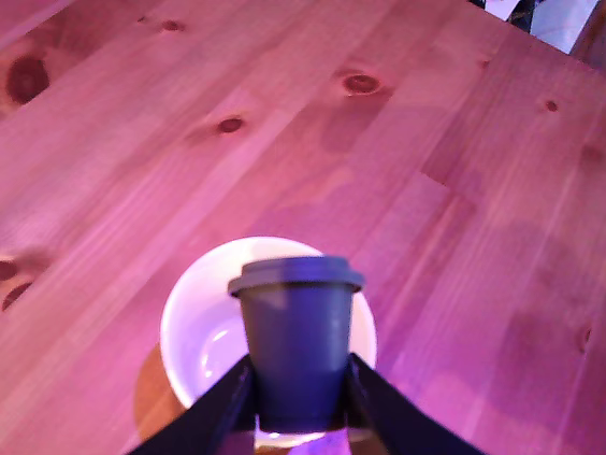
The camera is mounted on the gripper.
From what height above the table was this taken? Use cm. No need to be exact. approximately 25 centimeters
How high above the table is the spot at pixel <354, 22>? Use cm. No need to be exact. approximately 0 centimeters
